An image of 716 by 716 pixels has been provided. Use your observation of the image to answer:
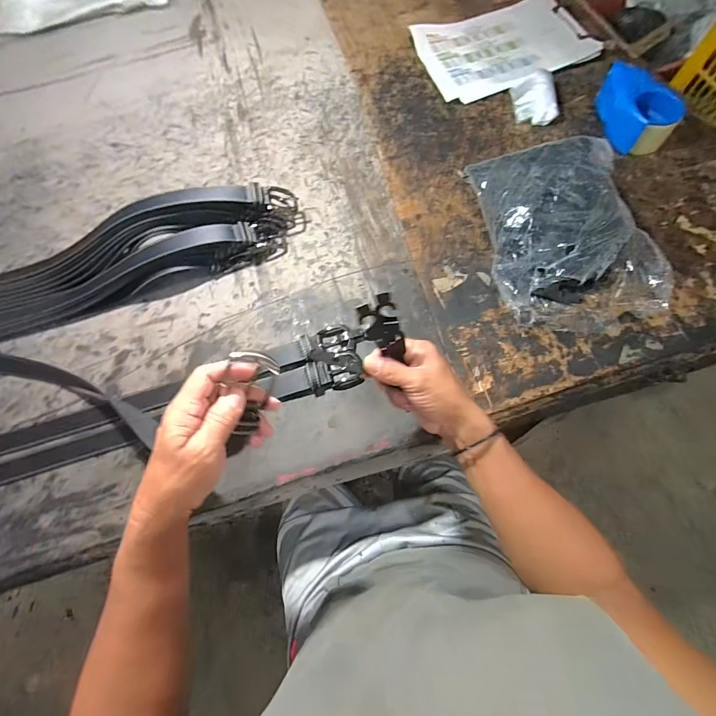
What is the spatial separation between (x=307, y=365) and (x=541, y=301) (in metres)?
0.354

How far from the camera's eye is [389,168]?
2.125 ft

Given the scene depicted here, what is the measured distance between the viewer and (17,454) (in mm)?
511

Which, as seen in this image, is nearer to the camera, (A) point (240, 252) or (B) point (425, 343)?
(B) point (425, 343)

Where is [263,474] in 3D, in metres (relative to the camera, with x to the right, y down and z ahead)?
(-0.126, 0.155, 0.482)

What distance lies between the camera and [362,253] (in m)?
0.592

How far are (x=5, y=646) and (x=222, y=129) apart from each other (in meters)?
1.535

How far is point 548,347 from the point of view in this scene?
0.509m

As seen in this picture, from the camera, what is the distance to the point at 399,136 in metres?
0.671

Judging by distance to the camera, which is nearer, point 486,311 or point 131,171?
point 486,311

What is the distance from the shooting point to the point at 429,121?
675 millimetres

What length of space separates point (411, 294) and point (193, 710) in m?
1.185

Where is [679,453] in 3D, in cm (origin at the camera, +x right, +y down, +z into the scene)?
(94.3, 27.9, 106.5)

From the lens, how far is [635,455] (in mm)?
1157

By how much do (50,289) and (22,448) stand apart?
0.241 metres

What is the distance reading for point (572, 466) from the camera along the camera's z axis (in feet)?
3.986

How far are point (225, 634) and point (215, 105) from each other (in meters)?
1.302

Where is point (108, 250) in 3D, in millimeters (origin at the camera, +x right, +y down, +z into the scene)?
(-380, -164, 555)

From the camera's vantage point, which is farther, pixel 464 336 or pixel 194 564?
pixel 194 564

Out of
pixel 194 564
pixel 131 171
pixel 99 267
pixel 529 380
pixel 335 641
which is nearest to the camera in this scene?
pixel 335 641

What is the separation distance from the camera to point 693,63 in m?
0.651

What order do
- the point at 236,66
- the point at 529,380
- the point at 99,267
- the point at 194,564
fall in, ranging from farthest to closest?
the point at 194,564 > the point at 236,66 > the point at 99,267 > the point at 529,380

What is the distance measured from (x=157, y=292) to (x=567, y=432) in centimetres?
129.4
